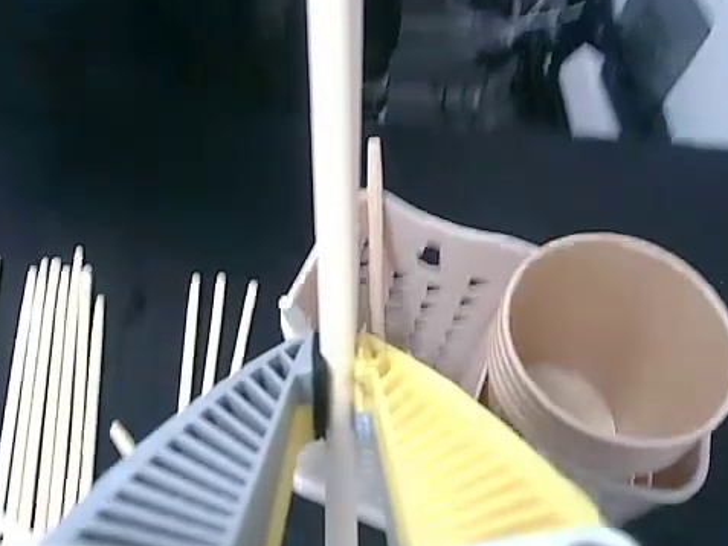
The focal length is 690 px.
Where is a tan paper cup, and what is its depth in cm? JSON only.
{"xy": [614, 353], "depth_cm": 28.8}
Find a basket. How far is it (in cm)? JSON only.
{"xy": [447, 269], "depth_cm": 30.0}
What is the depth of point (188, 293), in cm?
41.8
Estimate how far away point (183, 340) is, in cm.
40.2
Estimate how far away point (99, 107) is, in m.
0.49
